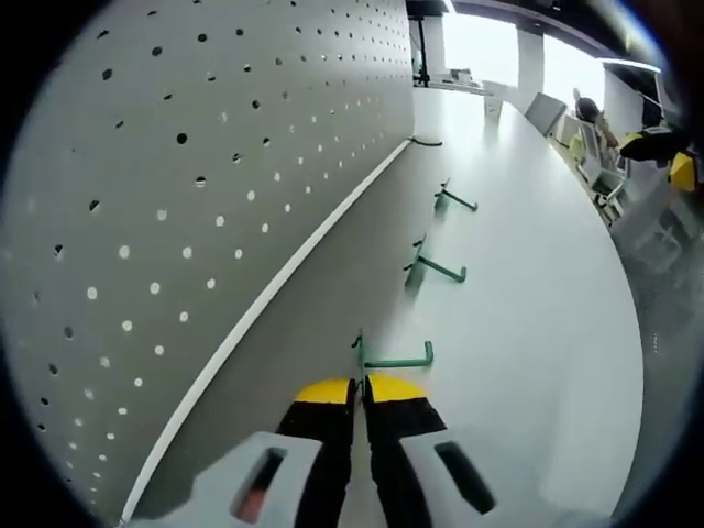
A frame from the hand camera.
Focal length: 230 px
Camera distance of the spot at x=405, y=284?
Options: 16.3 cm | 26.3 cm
16.3 cm
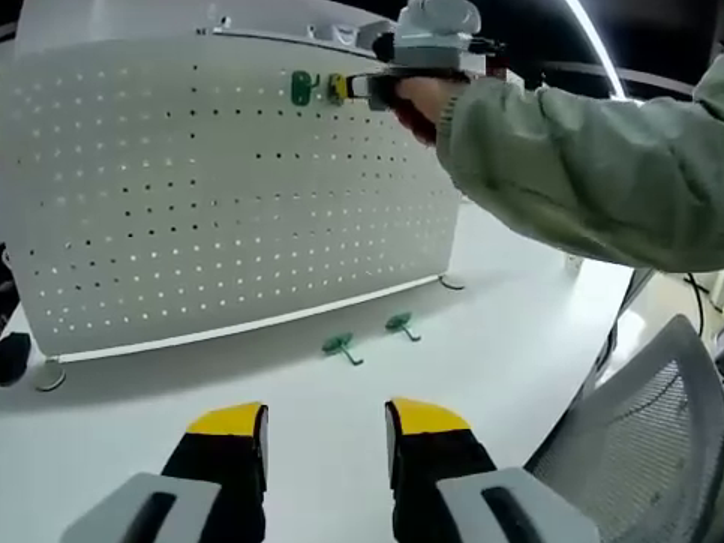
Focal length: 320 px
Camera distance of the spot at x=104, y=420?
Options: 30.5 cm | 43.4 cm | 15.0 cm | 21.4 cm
21.4 cm
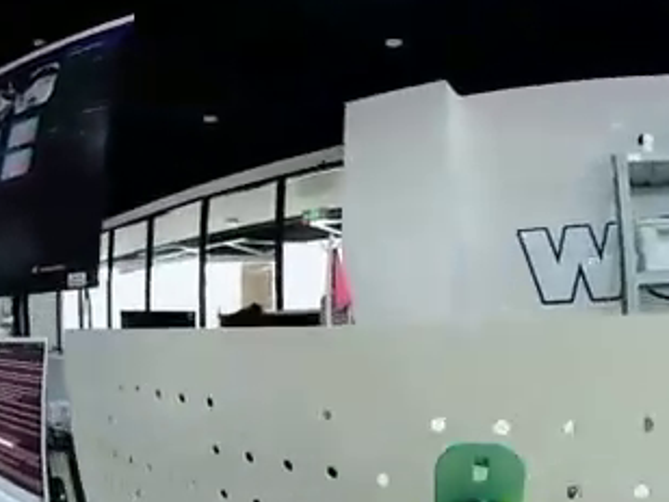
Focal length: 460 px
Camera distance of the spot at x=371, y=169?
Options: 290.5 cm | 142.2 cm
290.5 cm
